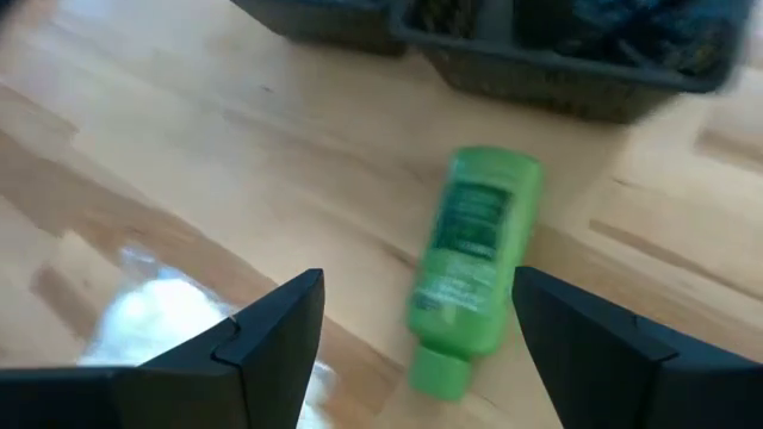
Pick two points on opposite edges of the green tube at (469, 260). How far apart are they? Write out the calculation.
Actual span ≈ 9.9 cm
Edges: (434, 395), (500, 148)
Span in pixels = sqrt((500 - 434)^2 + (395 - 148)^2) = 256 px
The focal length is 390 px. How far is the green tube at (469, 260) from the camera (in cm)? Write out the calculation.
Depth = focal length * actual span / span in pixels = 390 * 9.9 / 256 = 15.1 cm
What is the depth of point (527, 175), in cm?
15.1
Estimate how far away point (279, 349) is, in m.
0.072
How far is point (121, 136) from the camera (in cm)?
25.6
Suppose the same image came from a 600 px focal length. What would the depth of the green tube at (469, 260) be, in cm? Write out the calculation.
Depth = focal length * actual span / span in pixels = 600 * 9.9 / 256 = 23.2 cm
